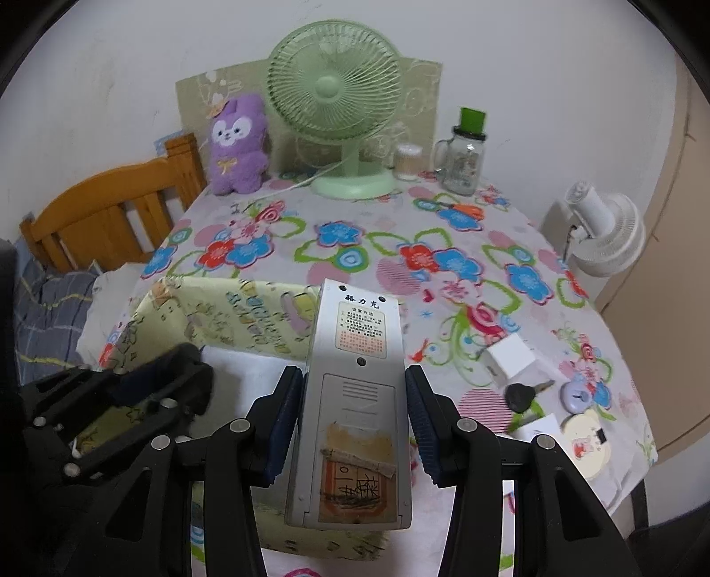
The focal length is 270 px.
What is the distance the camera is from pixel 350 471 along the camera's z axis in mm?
81

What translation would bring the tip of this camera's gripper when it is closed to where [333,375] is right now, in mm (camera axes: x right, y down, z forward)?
(-9, -8, -22)

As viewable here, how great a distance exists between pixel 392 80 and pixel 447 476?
0.436 metres

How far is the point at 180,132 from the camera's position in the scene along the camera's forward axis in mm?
454

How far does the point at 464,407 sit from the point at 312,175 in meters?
0.531

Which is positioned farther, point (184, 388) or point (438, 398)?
point (184, 388)

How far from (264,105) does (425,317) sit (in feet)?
1.756

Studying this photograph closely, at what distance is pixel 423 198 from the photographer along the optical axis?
483 millimetres

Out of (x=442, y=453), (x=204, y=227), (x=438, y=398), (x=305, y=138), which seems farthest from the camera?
(x=204, y=227)

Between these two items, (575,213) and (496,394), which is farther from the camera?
(575,213)

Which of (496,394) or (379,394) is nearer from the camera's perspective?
(379,394)

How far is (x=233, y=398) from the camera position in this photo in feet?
0.703

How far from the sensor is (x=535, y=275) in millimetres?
342

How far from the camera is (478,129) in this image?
1.318 feet

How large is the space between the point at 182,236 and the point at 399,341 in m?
0.440

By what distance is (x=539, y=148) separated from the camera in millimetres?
529

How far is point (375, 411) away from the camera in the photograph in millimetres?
101

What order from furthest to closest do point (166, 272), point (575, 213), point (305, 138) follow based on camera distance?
1. point (575, 213)
2. point (305, 138)
3. point (166, 272)

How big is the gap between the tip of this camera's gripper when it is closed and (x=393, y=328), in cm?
3.2

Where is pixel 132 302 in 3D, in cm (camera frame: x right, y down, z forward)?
(-31.4, -0.3, 29.7)

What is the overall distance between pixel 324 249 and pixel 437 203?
248 mm

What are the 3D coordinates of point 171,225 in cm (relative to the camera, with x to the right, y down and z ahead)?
(-50.4, -21.9, 61.7)

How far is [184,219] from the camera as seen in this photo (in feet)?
1.459

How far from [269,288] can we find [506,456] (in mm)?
166

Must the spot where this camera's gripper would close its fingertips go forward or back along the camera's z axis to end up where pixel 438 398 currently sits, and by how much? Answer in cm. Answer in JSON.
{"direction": "back", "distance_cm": 3.7}

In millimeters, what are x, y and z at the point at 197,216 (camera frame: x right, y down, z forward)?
(-297, -168, 445)

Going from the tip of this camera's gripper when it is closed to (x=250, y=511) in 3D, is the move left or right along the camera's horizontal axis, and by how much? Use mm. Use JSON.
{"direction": "left", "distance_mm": 26}
